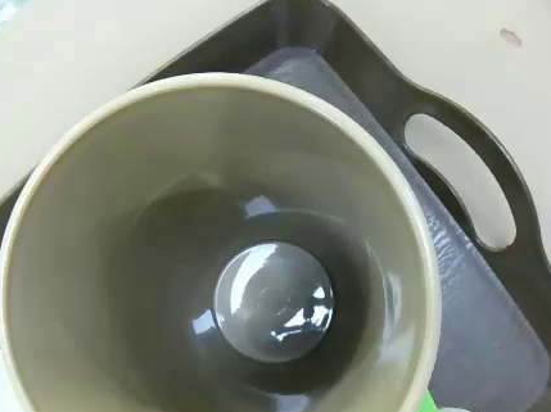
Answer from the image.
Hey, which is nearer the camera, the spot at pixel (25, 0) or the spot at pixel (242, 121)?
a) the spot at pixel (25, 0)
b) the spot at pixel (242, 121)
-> b) the spot at pixel (242, 121)
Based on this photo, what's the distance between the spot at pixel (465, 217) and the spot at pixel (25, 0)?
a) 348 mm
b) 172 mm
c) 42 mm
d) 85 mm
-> a) 348 mm
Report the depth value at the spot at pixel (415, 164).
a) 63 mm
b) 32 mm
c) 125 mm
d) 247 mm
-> d) 247 mm
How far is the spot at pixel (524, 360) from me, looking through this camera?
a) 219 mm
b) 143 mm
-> a) 219 mm
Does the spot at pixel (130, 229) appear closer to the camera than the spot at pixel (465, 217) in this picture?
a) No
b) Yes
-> b) Yes
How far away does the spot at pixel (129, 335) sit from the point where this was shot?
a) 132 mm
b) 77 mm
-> a) 132 mm
